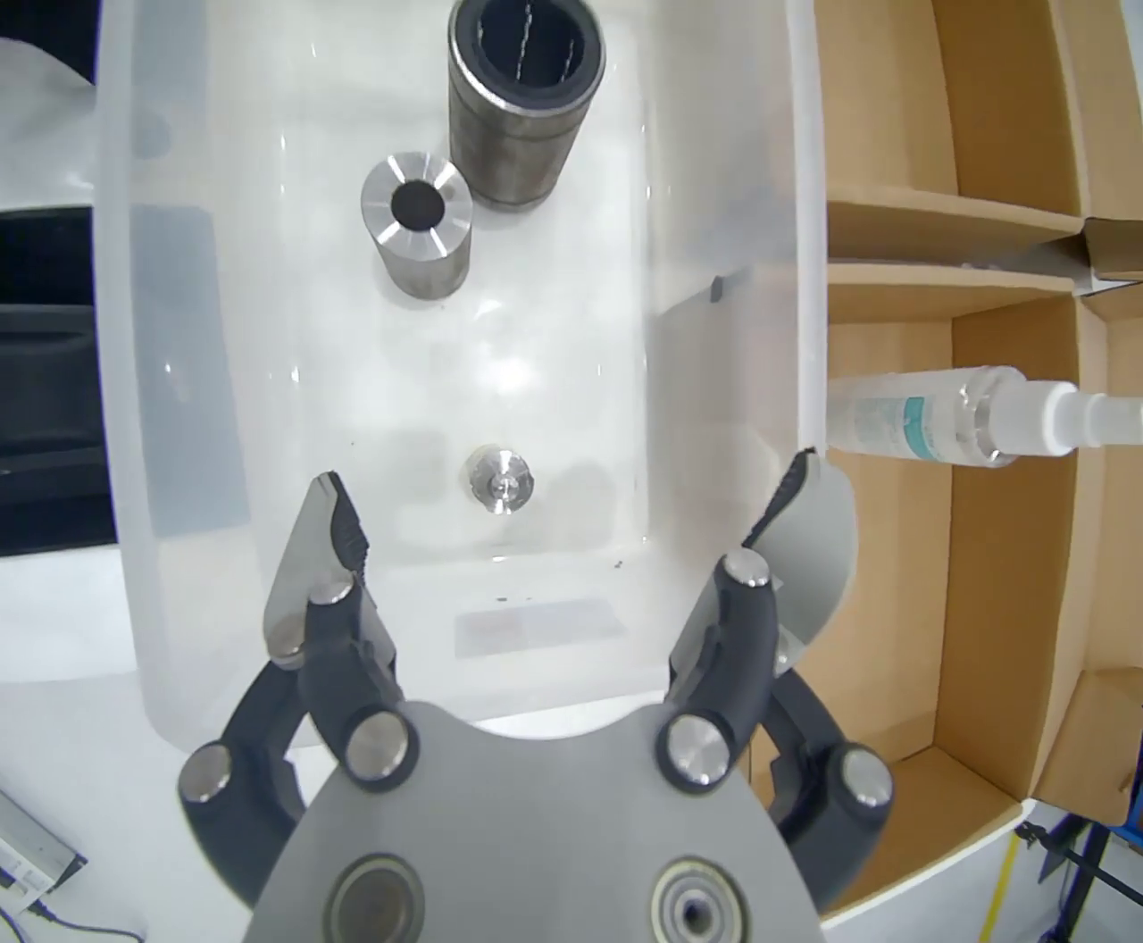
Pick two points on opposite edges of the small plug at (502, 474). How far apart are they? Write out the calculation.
Actual size: about 2.4 cm
Endpoints: (477, 500), (520, 456)
Size in pixels = sqrt((520 - 477)^2 + (500 - 456)^2) = 62 px
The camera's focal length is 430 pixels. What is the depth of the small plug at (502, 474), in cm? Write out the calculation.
Depth = focal length * actual size / size in pixels = 430 * 2.4 / 62 = 16.6 cm
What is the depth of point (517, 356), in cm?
20.8
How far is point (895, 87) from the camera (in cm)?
23.2
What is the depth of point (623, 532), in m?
0.230
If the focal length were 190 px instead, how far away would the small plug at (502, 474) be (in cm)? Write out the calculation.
Depth = focal length * actual size / size in pixels = 190 * 2.4 / 62 = 7.4 cm
